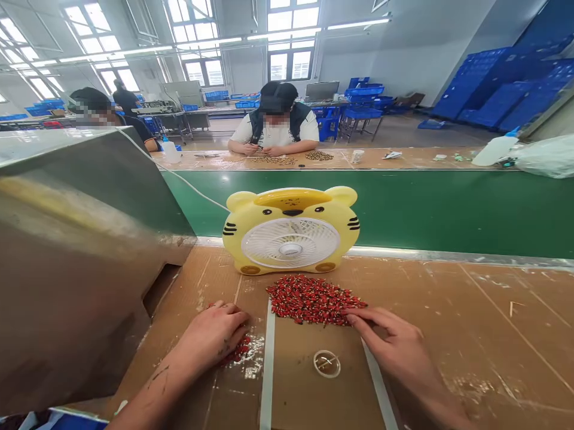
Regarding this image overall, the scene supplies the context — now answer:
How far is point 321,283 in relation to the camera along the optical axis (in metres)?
0.443

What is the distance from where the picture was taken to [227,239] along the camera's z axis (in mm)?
333

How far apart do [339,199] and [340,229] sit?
0.078 metres

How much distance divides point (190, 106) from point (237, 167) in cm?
380.8

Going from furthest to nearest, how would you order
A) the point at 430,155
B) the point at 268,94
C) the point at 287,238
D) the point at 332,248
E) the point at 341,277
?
the point at 430,155 → the point at 268,94 → the point at 341,277 → the point at 332,248 → the point at 287,238

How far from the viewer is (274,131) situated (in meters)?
1.288

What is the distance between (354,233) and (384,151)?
110.5 centimetres

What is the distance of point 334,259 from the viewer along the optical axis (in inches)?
16.77

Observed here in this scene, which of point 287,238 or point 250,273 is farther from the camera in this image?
point 250,273

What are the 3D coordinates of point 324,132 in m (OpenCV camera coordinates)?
(0.706, -2.131, 3.818)

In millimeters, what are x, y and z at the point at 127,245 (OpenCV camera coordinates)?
(-260, 66, 264)

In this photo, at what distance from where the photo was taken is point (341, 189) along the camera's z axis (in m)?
0.308

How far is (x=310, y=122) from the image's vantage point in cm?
121.3

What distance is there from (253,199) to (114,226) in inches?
8.59

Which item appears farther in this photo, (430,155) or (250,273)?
(430,155)

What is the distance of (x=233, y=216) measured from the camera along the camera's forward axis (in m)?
0.305

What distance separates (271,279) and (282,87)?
118.1cm

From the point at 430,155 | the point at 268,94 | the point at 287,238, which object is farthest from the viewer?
the point at 430,155

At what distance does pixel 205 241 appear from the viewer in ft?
1.766

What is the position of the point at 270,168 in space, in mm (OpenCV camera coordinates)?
(-92, -325, 991)

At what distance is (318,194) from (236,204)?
127mm

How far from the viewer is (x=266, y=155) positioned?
112.7 cm
